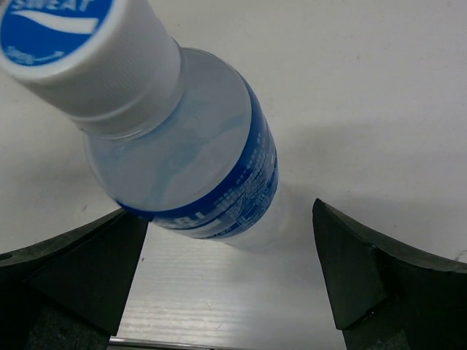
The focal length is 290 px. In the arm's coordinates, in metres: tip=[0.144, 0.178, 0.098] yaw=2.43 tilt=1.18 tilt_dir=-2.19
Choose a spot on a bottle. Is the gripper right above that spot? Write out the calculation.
Bottle: at (180, 149)
Where the gripper would land: (229, 209)
Offset right in the picture ~ 0.006 m (as if seen from straight overhead; perspective puts the point's pixel left of the landing spot)
Offset up in the picture ~ 0.004 m
Picture right, in the arm's axes = (cos(yaw), sin(yaw)) = (cos(2.43), sin(2.43)) = (-0.757, 0.653)
Picture up, in the arm's axes = (-sin(yaw), cos(yaw)) = (-0.653, -0.757)
Move = offset right * picture right + offset up * picture up = 0.006 * (-0.757, 0.653) + 0.004 * (-0.653, -0.757) = (-0.007, 0.001) m
New position = tip + move = (0.144, 0.178) + (-0.007, 0.001) = (0.137, 0.179) m
Distance to move = sqrt((-0.007)**2 + 0.001**2) = 0.007 m
Lined up (within 0.02 m)? 0.007 < 0.02, so yes
